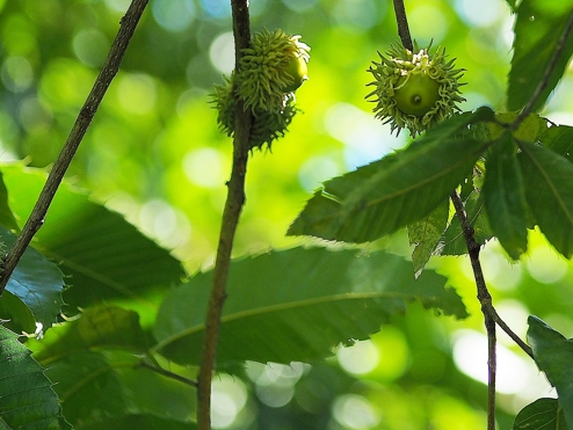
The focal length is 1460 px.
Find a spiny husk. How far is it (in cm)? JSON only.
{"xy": [400, 73], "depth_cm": 47.0}
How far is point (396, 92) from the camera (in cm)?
47.2
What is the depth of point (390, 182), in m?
0.394
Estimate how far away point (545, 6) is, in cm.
55.0
